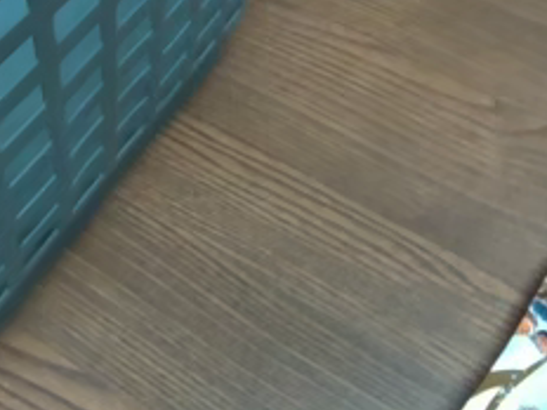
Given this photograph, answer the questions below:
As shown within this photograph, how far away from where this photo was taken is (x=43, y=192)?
0.322 metres

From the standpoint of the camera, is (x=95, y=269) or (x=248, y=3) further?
(x=248, y=3)

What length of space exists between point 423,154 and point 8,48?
0.275 meters

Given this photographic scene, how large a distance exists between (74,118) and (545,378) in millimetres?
244

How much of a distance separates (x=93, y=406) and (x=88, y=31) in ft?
0.574

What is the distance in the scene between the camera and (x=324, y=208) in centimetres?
43.1

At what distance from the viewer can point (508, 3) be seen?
546 millimetres

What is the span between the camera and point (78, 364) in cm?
36.9

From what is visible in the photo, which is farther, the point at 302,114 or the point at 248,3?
the point at 248,3

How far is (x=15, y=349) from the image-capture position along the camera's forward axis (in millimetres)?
371

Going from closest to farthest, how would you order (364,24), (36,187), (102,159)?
(36,187), (102,159), (364,24)

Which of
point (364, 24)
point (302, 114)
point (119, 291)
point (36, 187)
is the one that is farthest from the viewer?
point (364, 24)

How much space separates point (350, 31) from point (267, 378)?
0.830 feet

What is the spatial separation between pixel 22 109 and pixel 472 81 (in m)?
0.286

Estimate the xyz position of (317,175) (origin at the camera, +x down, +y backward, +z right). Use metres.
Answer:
(-0.017, -0.444, 0.025)

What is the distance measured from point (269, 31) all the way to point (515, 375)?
10.73 inches

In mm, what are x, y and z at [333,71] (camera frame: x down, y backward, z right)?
(-85, -493, 38)

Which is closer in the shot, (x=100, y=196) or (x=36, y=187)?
(x=36, y=187)

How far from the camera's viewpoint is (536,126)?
18.90 inches

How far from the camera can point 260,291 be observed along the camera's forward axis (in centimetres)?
39.8

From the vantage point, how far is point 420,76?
1.631ft

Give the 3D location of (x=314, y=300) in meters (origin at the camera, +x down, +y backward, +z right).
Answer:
(0.050, -0.398, 0.021)

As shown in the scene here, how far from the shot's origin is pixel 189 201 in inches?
16.83
